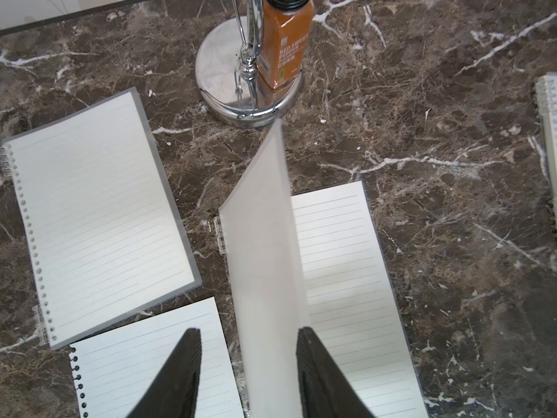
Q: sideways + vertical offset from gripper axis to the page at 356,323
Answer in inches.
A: Right by 4.8 in and down by 5.5 in.
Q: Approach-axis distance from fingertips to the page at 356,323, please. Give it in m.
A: 0.120 m.
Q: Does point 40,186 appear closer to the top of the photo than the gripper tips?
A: Yes.
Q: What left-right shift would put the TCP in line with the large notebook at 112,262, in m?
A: Left by 0.164 m.
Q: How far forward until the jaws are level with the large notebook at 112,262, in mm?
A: 164 mm.
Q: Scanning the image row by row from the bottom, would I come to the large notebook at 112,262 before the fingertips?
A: No.
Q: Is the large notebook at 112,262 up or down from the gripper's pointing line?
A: Down.
